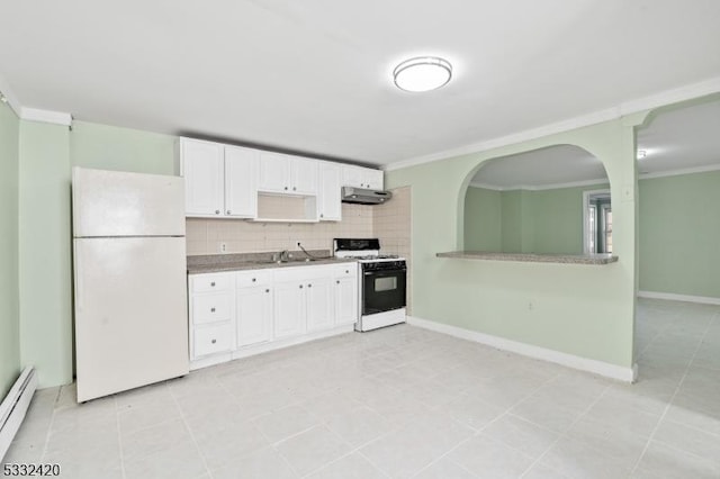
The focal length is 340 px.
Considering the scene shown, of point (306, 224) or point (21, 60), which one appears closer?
point (21, 60)

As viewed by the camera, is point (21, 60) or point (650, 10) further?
point (21, 60)

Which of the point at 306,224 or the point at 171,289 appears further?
the point at 306,224

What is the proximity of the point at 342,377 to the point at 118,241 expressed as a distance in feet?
7.08

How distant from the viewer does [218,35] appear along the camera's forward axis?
184 cm

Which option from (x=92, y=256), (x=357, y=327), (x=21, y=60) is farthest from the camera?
(x=357, y=327)

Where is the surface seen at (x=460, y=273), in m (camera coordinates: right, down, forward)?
(1.25, 0.43, 4.29)

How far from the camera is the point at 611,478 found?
5.84 ft

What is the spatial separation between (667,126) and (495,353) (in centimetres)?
299

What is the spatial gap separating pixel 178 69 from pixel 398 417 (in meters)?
2.73

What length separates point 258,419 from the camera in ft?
7.76

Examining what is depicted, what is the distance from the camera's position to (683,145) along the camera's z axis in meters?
4.36

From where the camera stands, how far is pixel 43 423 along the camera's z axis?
2.33m

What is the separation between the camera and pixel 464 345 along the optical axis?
391 centimetres

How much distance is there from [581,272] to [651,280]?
184 inches

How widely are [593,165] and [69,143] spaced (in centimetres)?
674

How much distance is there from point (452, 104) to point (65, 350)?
152 inches

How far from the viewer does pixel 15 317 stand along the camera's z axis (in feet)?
8.73

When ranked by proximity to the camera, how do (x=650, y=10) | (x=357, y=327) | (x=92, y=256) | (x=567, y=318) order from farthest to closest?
(x=357, y=327) → (x=567, y=318) → (x=92, y=256) → (x=650, y=10)

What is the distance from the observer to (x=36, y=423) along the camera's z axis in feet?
7.63

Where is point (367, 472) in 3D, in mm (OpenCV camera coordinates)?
(39, 1247, 1839)

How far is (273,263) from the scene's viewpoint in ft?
13.0

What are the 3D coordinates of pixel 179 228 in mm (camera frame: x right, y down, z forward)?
(-1569, -93, 2990)
